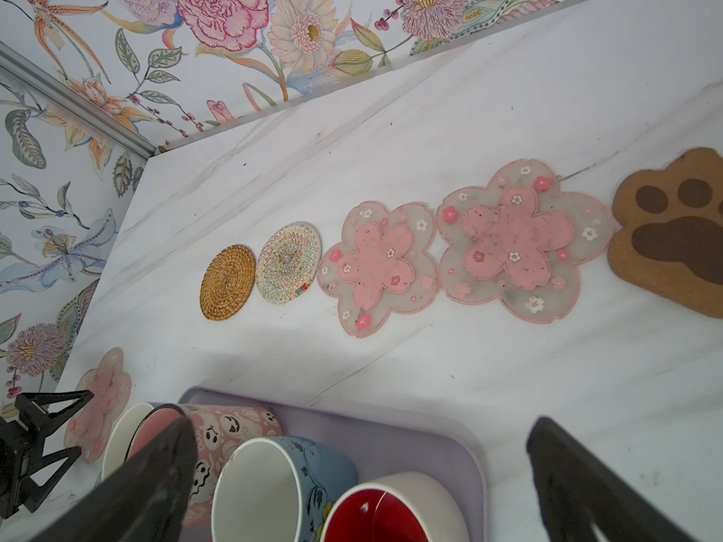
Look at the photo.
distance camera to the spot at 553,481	8.9 cm
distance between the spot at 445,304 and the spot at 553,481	24.8 cm
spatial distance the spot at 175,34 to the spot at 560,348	68.0 cm
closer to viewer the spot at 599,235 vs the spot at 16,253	the spot at 599,235
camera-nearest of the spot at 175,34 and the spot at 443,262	the spot at 443,262
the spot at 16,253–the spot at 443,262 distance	78.4 cm
